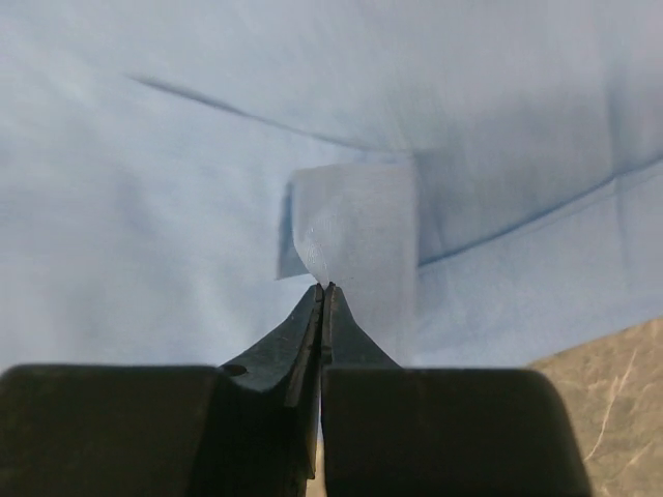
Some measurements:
Measured from the camera, the surface at <621, 415> is 27.0cm away.
Looking through the camera, the surface at <573, 377> is about 26.4cm away.
The camera sees the surface at <53, 255> at a depth of 24.2cm.
From the camera's viewpoint, the farther of the surface at <304, 289> and the surface at <416, 389> is the surface at <304, 289>.
The image puts the surface at <275, 42> at a depth of 22.1cm.
In camera coordinates, the surface at <499, 279> has a depth of 24.9cm.
